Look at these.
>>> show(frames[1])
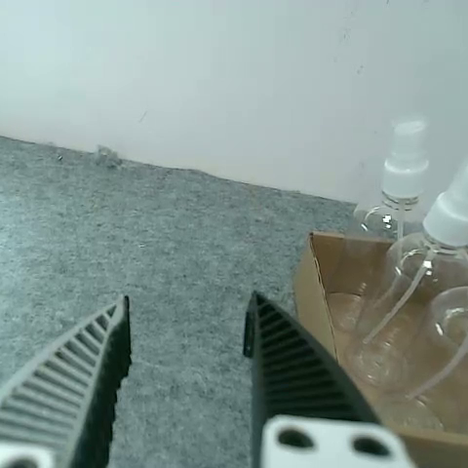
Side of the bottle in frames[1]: right.
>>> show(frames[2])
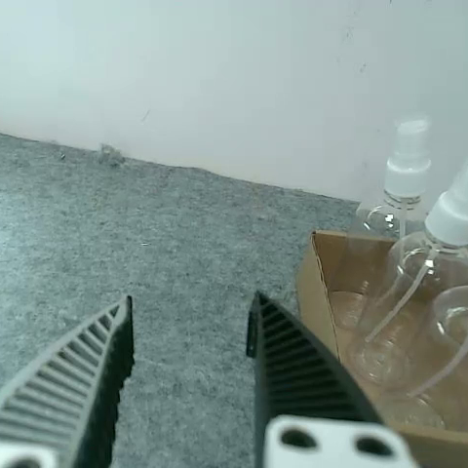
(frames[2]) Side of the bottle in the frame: right.
